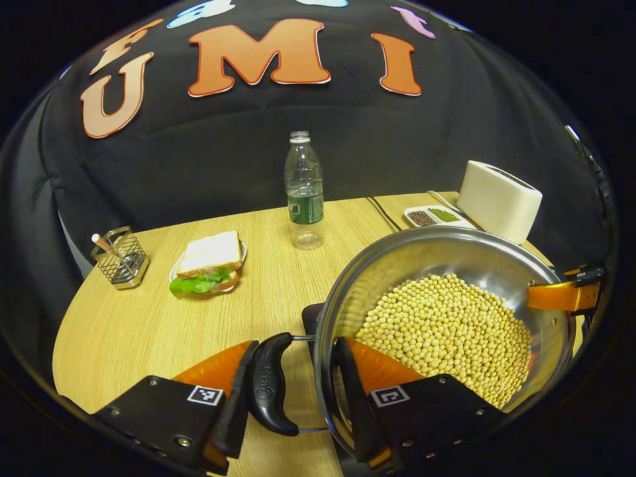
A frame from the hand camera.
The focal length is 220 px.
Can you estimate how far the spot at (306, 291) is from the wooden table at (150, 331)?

about 26.2 centimetres

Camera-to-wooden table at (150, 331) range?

about 21.8 centimetres

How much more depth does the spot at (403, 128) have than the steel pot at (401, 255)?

about 33.5 centimetres

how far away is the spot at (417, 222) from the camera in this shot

about 39.0 centimetres

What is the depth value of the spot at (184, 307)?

about 26.7 centimetres

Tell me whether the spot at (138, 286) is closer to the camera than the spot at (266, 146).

yes

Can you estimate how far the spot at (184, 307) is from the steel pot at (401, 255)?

about 31.4 centimetres

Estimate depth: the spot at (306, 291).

about 30.1 centimetres

